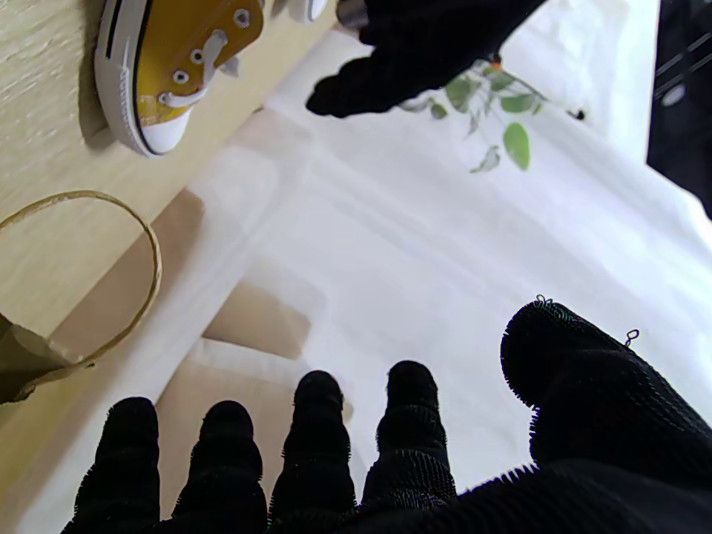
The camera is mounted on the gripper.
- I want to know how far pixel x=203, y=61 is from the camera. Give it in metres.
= 0.258
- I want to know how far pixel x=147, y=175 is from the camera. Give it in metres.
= 0.431
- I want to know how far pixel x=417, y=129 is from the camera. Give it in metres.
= 0.858
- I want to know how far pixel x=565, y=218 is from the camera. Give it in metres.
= 0.922
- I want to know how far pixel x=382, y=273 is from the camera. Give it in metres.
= 0.684
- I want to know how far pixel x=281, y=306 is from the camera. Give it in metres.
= 0.587
